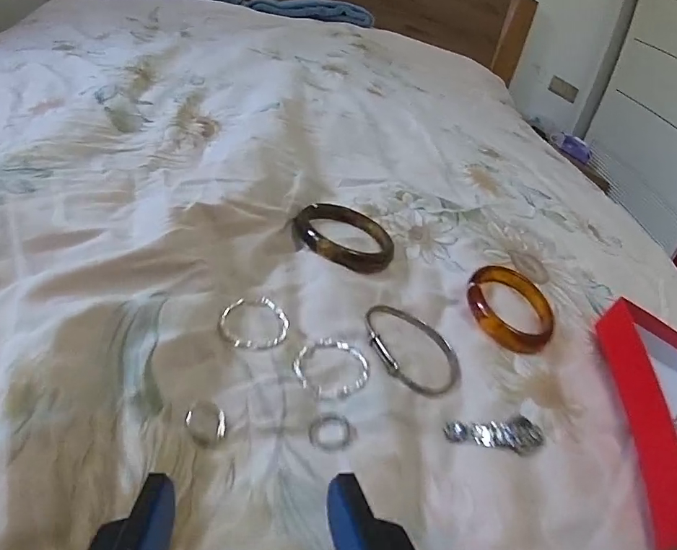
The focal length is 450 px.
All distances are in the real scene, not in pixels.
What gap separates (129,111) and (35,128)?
0.105m

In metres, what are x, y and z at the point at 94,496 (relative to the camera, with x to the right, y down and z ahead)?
(-0.091, 0.082, 0.134)

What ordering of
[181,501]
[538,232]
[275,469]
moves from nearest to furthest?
[181,501] → [275,469] → [538,232]

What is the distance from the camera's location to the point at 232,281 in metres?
0.259

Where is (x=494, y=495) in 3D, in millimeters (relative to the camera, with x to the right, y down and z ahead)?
(85, 107, 198)

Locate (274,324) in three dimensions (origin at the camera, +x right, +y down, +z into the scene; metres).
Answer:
(-0.036, 0.028, 0.248)

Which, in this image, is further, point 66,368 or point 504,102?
point 504,102

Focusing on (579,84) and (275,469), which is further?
(579,84)

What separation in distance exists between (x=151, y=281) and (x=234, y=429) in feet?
0.297

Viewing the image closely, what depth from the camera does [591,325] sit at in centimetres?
35.7

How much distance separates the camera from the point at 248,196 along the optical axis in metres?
0.300

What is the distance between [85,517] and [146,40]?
3.108 ft

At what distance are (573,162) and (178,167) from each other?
5.872ft

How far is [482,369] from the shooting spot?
0.900 feet

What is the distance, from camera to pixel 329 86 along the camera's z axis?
0.728 m

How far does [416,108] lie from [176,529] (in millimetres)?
796

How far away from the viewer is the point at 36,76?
1.732 feet

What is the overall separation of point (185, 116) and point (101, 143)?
4.73 inches

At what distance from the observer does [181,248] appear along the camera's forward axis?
238 millimetres

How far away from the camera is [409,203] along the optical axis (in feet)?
1.332

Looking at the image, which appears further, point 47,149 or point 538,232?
point 538,232

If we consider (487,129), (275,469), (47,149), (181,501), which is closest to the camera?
(181,501)

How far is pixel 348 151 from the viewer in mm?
478
